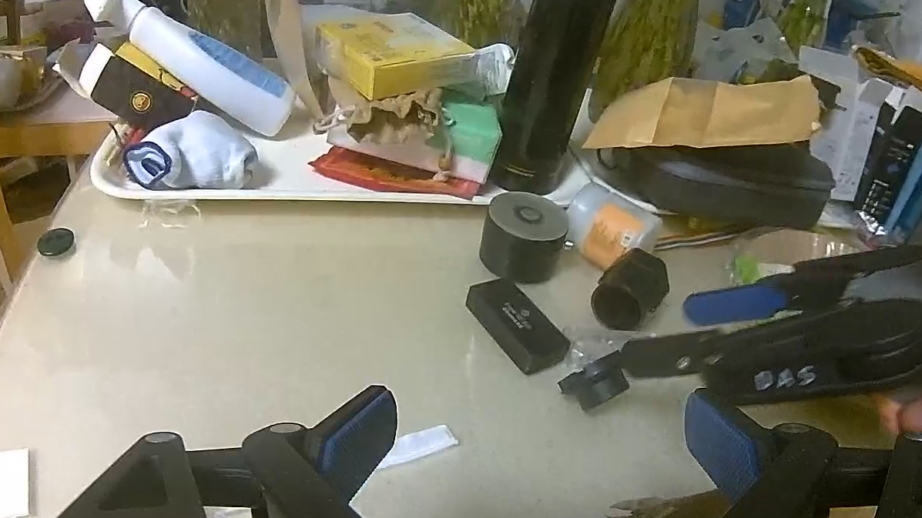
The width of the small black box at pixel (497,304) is 34 mm.
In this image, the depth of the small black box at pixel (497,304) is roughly 351 mm.
